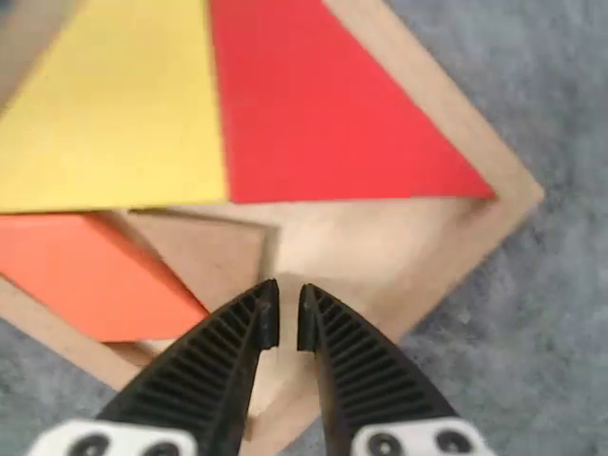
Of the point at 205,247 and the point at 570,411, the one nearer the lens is the point at 205,247.
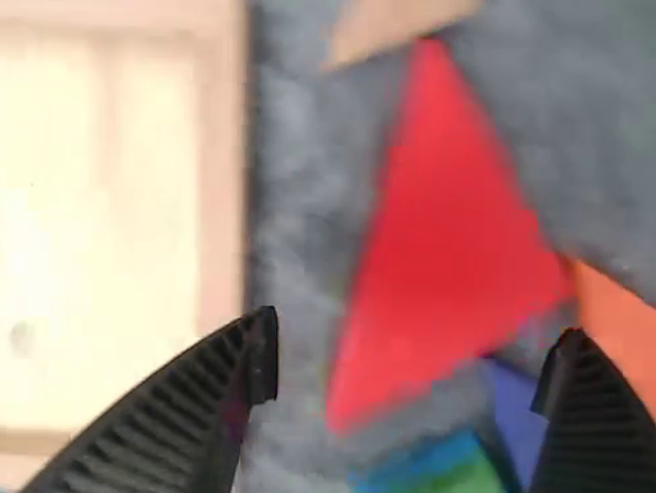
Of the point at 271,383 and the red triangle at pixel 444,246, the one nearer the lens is the point at 271,383.
